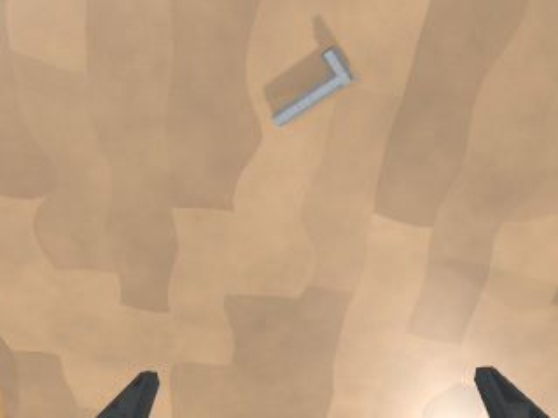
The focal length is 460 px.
Q1. I'd like to know the distance between point (55, 249) and the hex key at (317, 90). (Unit: mm) Just the number.
A1. 172

Q2. How far do you reckon point (198, 284) is from point (11, 252) in mm? Just the number.
A2. 107

Q3. Estimate the real-world distance between point (161, 11) and point (62, 123). (Unit: mm) Just the number.
A3. 76

Q4. From the camera's point of view, is the hex key at (317, 90) more than 400mm away? Return a boolean.
A4. false

Q5. Camera-wise, point (62, 123) or point (198, 284), which is closer?
A5. point (62, 123)

Q6. How much further from the camera does point (84, 236) appear to be than point (161, 11) in mm? Just the number.
A6. 59

Q7. Estimate depth: point (473, 233). (Unit: mm) Just the number.
A7. 242

